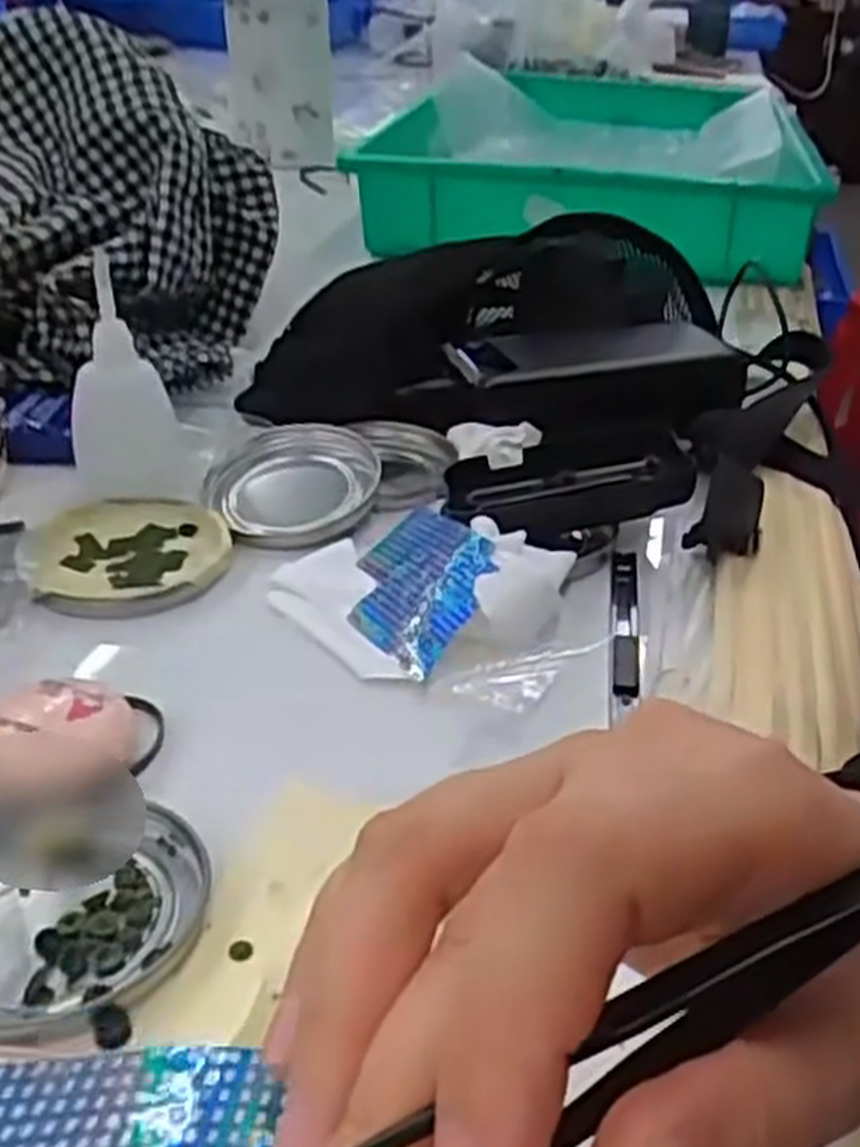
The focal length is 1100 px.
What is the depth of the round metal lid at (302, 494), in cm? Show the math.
Endpoints: (203, 485), (379, 485)
True size ~ 8.0 cm
Apparent size = 379 - 203 = 176 px
Depth = focal length * true size / apparent size = 1100 * 8.0 / 176 = 50.0 cm
